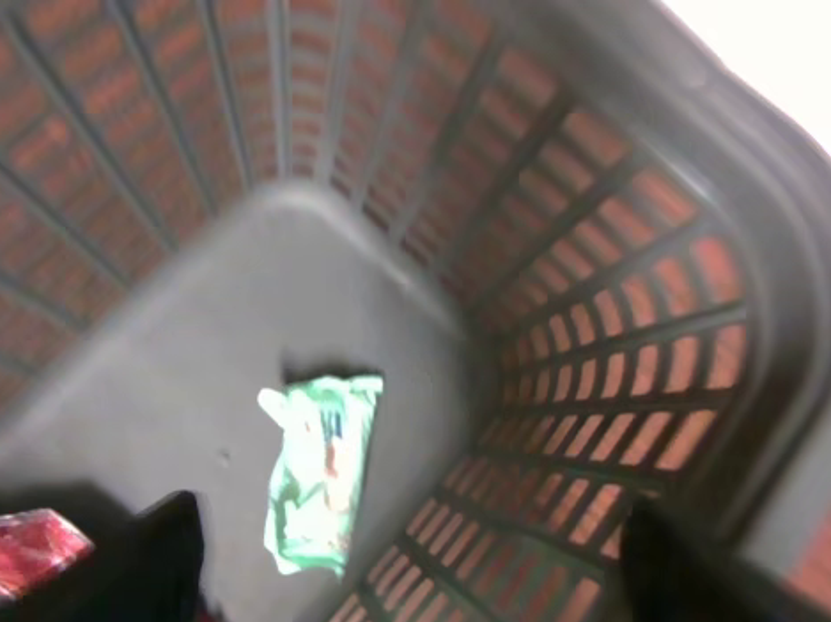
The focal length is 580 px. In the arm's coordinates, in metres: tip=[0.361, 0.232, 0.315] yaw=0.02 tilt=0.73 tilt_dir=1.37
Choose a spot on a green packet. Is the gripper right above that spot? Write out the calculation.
Green packet: pixel (321, 408)
Where the gripper would land: (322, 485)
Gap right in the picture ≈ -0.002 m
Gap up in the picture ≈ 0.045 m
Picture right, in the arm's axes = (cos(yaw), sin(yaw)) = (cos(0.02), sin(0.02)) = (1.000, 0.020)
Picture up, in the arm's axes = (-sin(yaw), cos(yaw)) = (-0.020, 1.000)
Move = gap right × picture right + gap up × picture up = -0.002 × (1.000, 0.020) + 0.045 × (-0.020, 1.000) = (-0.003, 0.045) m
New position = tip + move = (0.361, 0.232) + (-0.003, 0.045) = (0.358, 0.277) m
Length of the move = √((-0.003)² + 0.045²) = 0.045 m
Lined up (within 0.02 m)? 0.045 ≥ 0.02, so no
